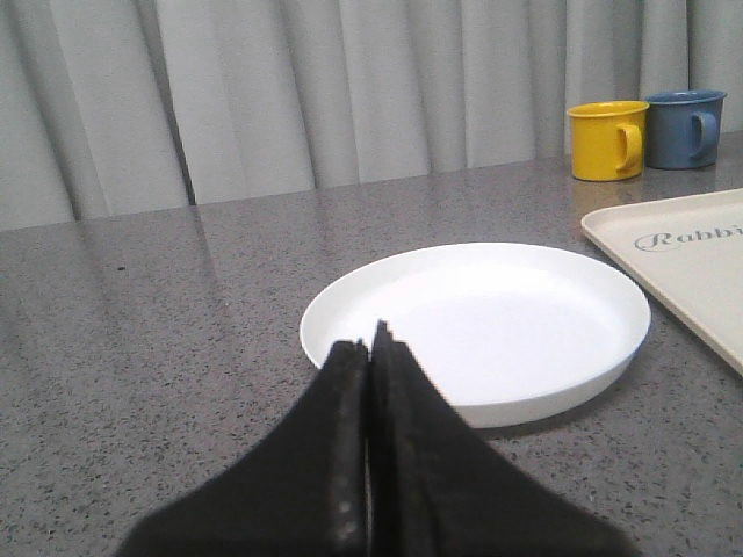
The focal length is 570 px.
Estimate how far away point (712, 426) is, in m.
0.23
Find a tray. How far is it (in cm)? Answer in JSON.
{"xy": [679, 244], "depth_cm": 39.9}
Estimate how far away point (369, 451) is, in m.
0.10
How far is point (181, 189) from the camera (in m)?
0.71
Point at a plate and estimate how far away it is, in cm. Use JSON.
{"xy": [519, 331], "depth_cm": 32.2}
